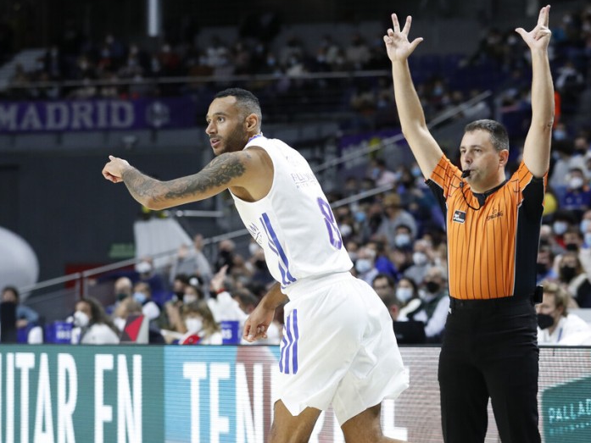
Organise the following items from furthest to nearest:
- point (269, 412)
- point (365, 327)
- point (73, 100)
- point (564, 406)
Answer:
point (73, 100), point (269, 412), point (564, 406), point (365, 327)

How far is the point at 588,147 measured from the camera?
1616cm

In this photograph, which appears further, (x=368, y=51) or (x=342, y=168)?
(x=368, y=51)

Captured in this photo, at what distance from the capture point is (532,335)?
187 inches

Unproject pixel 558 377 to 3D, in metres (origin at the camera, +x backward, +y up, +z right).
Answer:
(-5.81, -0.85, 1.43)

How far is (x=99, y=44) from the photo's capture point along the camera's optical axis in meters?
29.6

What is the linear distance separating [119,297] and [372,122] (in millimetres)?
7710

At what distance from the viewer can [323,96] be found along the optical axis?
931 inches

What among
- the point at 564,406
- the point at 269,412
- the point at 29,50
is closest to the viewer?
the point at 564,406

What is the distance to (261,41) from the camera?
92.6 feet

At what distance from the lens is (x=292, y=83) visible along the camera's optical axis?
24231 mm

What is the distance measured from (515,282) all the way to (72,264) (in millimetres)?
22179

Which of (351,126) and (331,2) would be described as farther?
(331,2)

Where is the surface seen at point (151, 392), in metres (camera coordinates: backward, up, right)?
(-7.85, -1.24, -1.04)

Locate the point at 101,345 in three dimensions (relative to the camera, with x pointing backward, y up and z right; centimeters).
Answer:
(-832, -95, -148)

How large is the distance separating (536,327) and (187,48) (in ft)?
76.7

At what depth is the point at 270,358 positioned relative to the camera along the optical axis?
708 cm

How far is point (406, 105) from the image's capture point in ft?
17.2

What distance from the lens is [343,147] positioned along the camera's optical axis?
2089 centimetres

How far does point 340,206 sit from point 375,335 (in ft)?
43.2

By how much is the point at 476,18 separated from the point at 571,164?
12503 millimetres

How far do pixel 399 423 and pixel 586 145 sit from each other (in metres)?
10.5

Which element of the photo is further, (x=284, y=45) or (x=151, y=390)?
(x=284, y=45)
